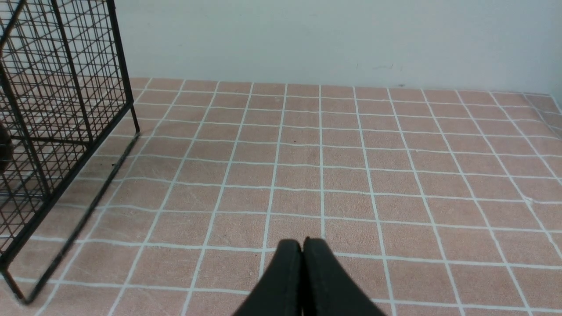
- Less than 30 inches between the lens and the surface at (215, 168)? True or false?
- True
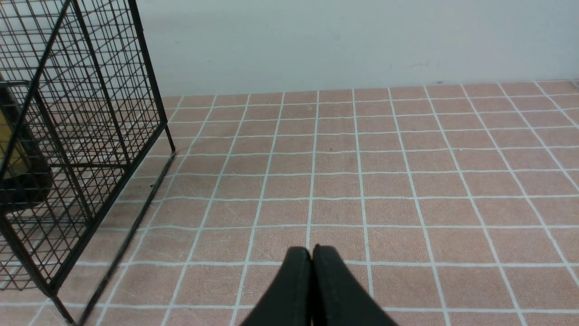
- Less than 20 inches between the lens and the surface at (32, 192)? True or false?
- True
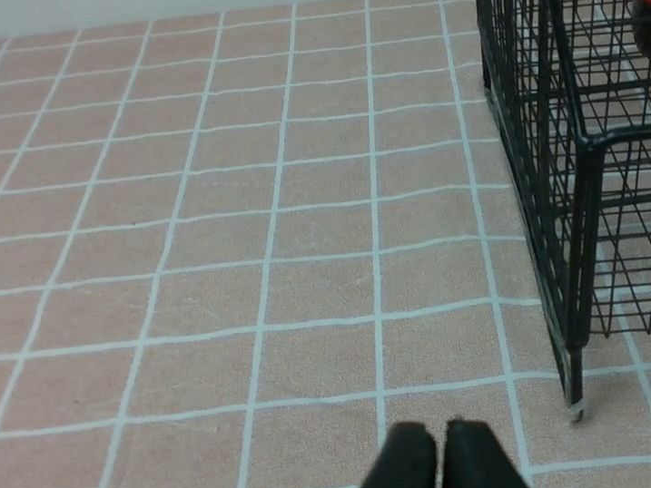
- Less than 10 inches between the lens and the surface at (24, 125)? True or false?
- False
